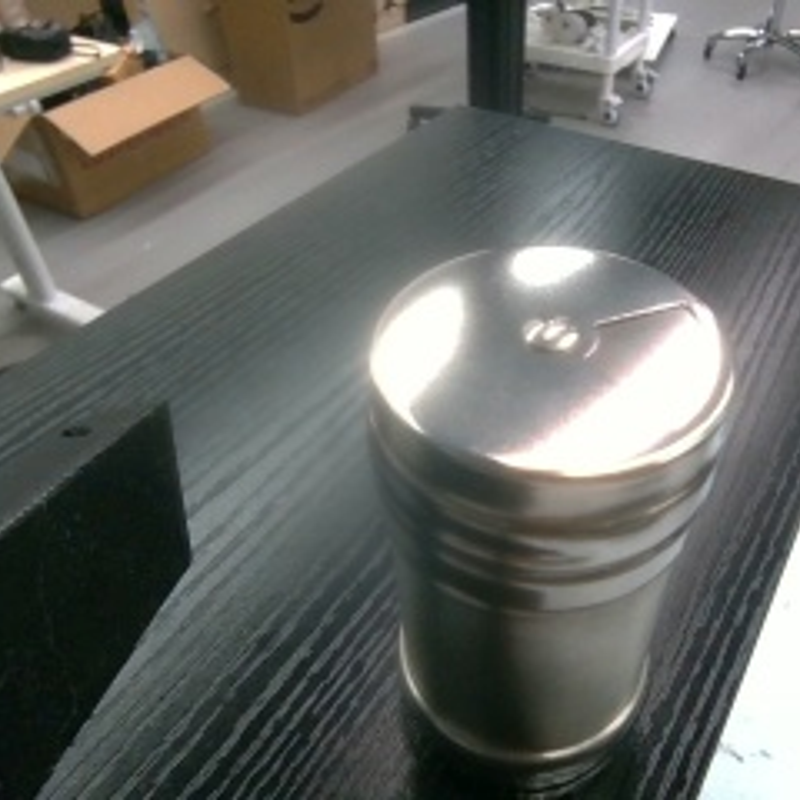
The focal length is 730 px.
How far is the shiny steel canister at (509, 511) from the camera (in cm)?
7.8
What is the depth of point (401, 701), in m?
0.12
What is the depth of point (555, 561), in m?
0.07
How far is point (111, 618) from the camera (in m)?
0.07
